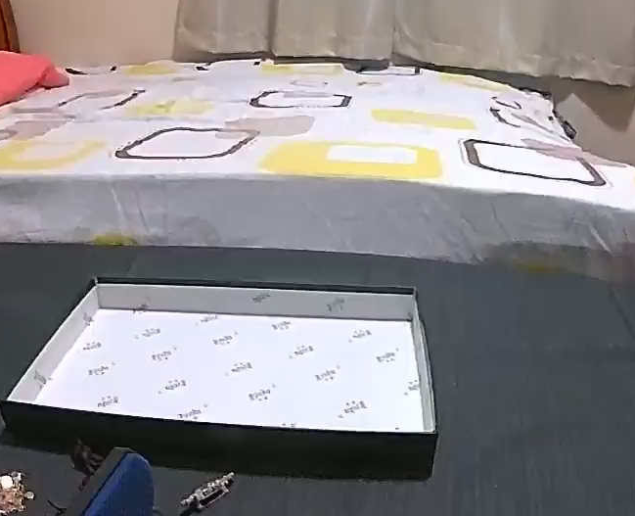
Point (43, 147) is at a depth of 1.002 m.
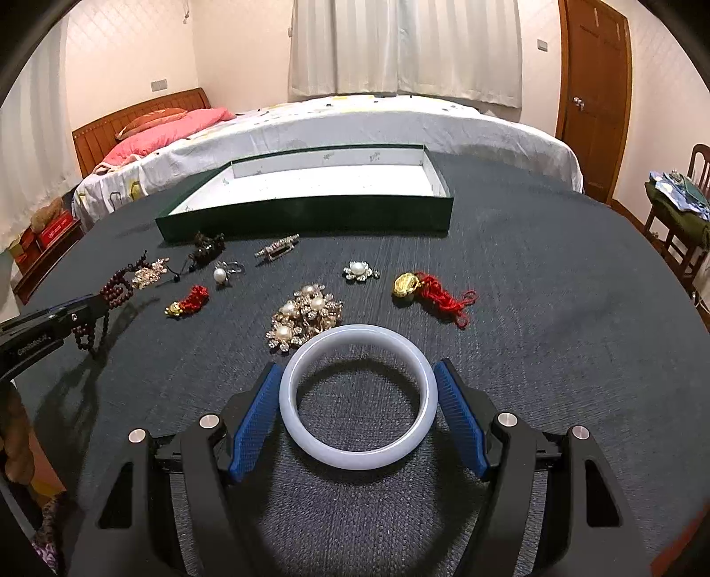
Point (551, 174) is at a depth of 0.484 m.
